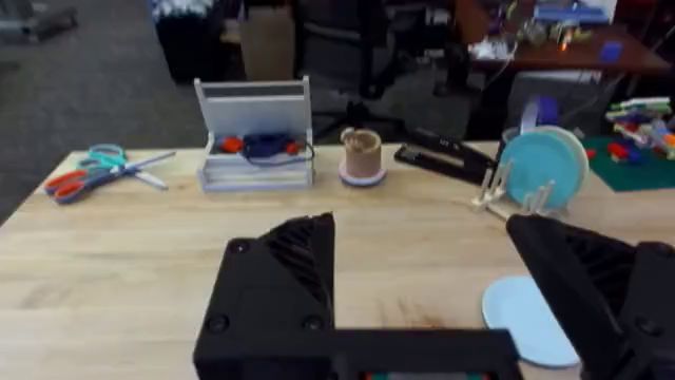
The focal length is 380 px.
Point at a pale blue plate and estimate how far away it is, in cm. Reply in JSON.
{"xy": [542, 156], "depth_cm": 54.0}
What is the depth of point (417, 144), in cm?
66.5
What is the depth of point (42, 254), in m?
0.530
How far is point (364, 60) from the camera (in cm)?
188.1
